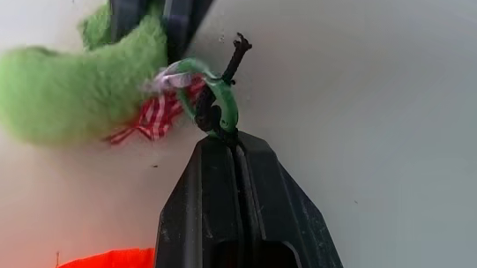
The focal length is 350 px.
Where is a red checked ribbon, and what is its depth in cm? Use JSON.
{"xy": [159, 111], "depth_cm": 10.6}
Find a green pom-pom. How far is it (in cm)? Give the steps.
Pixel: (51, 98)
Endpoints: (0, 121), (166, 42)
Apparent span = √((166 - 0)² + (121 - 42)²) = 184 px
Actual span ≈ 5.0 cm
Depth = focal length · actual span / apparent span = 350 · 5.0 / 184 = 9.5 cm
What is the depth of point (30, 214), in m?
0.10
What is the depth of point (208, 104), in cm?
9.1
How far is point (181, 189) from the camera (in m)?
0.07
